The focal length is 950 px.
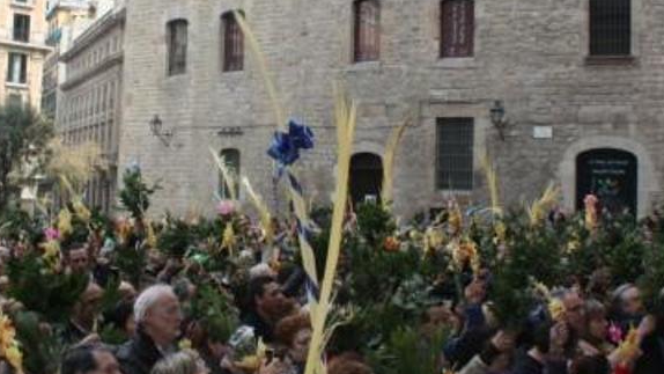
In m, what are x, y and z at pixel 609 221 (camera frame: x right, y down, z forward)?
(4.23, 0.53, 14.85)

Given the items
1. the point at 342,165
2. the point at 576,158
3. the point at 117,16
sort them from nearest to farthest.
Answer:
1. the point at 342,165
2. the point at 576,158
3. the point at 117,16

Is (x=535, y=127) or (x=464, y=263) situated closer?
(x=464, y=263)

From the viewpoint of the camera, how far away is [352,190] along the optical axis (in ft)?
80.5

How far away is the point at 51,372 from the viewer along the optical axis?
15.5ft

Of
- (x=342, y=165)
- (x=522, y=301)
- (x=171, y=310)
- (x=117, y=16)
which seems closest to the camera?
(x=342, y=165)

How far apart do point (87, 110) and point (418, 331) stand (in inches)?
2115

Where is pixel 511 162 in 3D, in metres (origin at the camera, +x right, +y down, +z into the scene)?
(4.08, -0.55, 21.95)

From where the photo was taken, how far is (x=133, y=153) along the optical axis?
28931 millimetres

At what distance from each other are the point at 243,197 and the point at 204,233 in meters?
12.5

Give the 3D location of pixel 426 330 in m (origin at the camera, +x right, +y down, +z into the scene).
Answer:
(0.48, 0.73, 4.90)

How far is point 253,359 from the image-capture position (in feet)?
16.2

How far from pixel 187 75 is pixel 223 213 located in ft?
45.9

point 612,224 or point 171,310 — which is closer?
point 171,310

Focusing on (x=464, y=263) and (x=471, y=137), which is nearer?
(x=464, y=263)

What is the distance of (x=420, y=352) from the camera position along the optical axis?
4036 millimetres

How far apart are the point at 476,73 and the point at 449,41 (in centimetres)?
120

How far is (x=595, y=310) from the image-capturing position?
20.7ft

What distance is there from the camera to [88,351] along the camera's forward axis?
168 inches

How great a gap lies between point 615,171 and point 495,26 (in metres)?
4.30

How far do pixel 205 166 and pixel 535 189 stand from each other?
958 cm

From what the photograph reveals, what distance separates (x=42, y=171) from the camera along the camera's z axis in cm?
3253

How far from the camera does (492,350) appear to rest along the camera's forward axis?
520 centimetres
